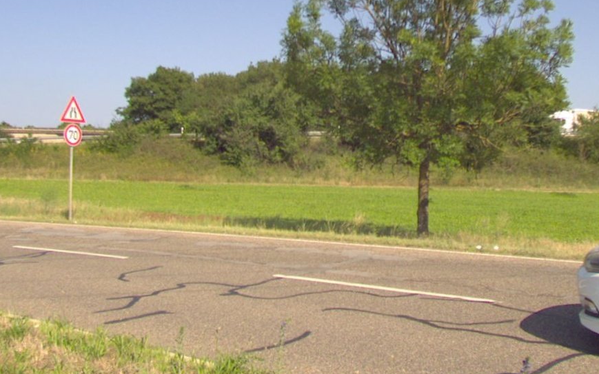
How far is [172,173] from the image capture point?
57693 mm

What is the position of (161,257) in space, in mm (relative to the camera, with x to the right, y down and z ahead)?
(-2176, 1075, 10935)

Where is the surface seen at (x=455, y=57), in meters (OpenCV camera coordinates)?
(3.17, -2.56, 13.83)

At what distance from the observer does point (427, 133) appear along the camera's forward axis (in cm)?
1309

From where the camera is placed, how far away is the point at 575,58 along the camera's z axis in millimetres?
13062

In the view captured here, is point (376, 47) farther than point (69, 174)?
No

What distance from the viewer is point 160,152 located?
63.2 metres

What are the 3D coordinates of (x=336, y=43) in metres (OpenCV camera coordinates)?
(0.79, -2.92, 14.32)

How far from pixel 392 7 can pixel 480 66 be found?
2.86 meters

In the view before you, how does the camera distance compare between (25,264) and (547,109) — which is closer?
(25,264)

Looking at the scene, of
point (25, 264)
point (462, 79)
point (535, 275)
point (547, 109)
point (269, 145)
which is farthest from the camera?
point (269, 145)

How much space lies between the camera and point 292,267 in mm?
9609

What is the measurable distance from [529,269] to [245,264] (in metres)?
3.91

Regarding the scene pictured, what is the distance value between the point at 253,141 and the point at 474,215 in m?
34.5

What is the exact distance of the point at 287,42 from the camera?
14447 millimetres

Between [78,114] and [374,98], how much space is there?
9.23 metres

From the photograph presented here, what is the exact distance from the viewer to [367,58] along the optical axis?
14.8m

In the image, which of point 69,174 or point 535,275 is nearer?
point 535,275

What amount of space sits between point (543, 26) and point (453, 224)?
981 cm

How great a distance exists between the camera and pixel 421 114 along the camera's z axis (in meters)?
14.0

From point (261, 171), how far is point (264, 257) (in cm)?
4773

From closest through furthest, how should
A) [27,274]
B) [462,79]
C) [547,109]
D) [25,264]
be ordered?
[27,274] → [25,264] → [547,109] → [462,79]

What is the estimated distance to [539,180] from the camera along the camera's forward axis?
53953 millimetres
